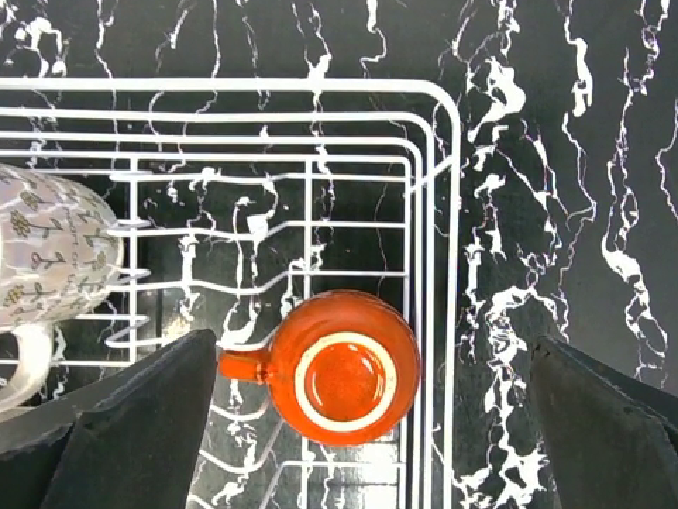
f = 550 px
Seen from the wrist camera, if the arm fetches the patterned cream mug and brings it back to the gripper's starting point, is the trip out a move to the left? yes
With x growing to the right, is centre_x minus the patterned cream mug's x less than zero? no
